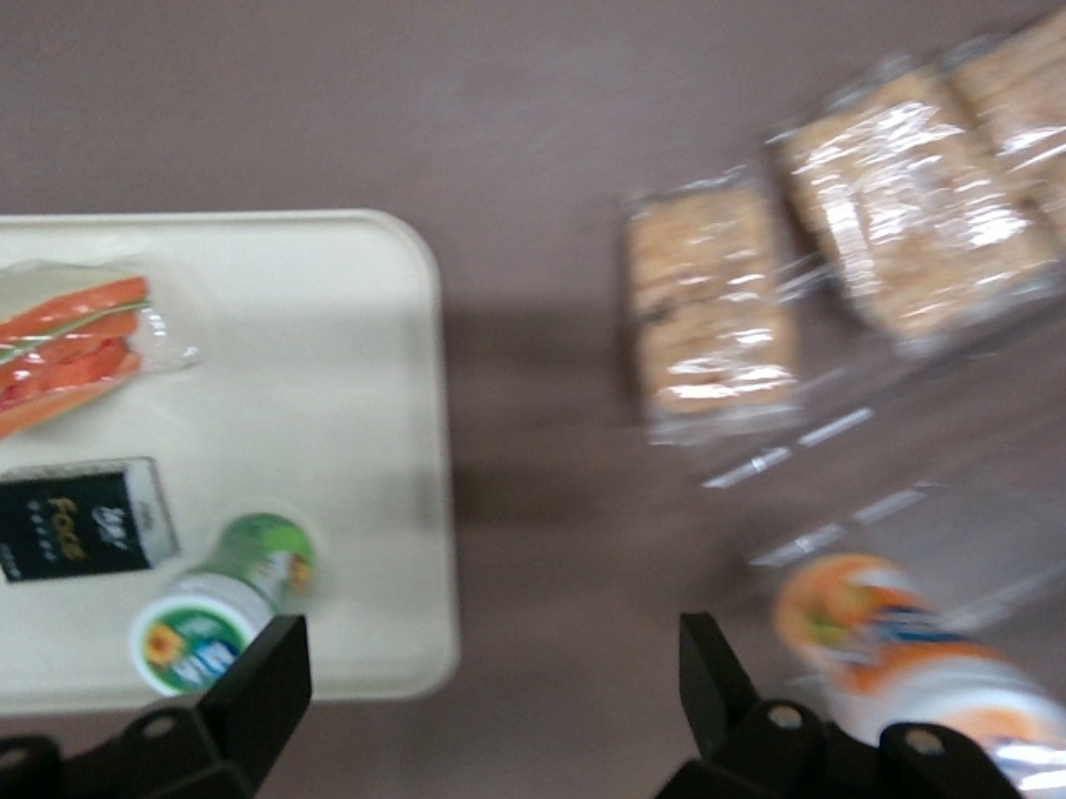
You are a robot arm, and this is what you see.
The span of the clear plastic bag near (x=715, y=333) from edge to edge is 6.3 cm.
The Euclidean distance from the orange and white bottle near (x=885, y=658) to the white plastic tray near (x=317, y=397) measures 27.0 cm.
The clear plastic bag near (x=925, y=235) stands 5.6 cm high.
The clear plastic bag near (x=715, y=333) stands 6.0 cm high.
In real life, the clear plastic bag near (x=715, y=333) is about 11.8 cm long.
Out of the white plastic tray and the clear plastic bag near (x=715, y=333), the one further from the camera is the white plastic tray.
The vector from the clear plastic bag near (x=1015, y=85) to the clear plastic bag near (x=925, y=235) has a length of 7.4 cm.
